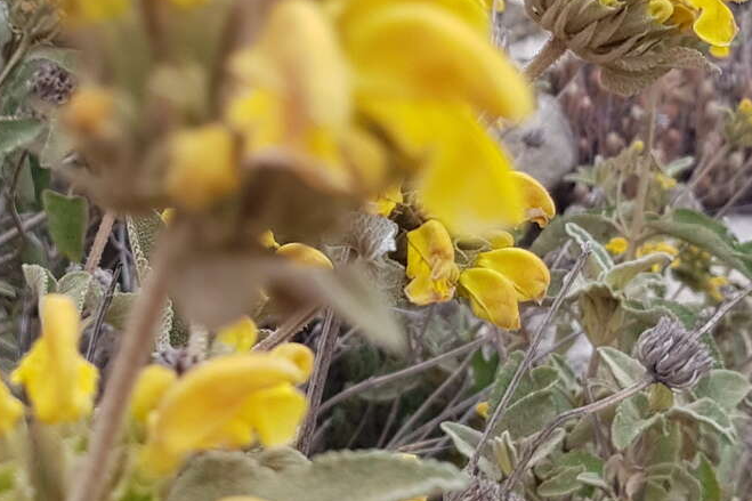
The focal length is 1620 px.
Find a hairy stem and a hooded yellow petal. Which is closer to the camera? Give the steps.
Hairy stem: pixel (116, 401), depth ~ 19.7 cm
Hooded yellow petal: pixel (293, 95), depth ~ 16.7 cm
Compare the depths: 16.7 < 19.7
Closer: hooded yellow petal
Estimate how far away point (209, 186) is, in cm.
17.1
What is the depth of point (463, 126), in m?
0.19
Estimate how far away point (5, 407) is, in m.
0.23
